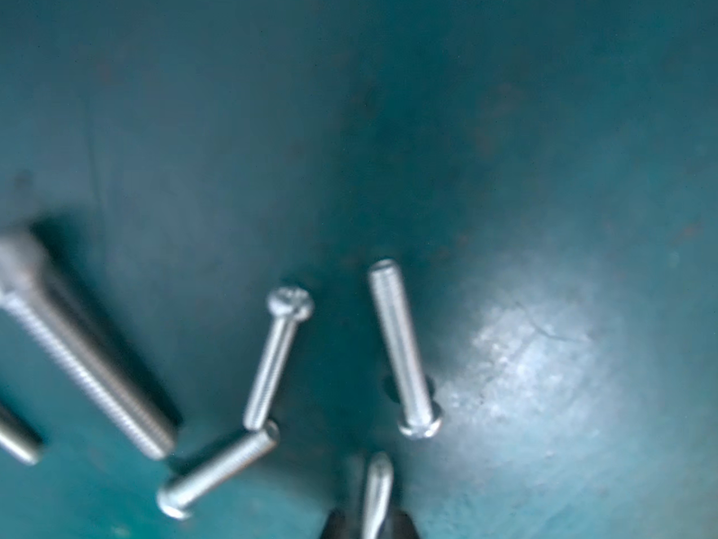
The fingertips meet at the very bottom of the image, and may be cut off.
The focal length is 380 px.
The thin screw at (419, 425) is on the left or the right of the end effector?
right
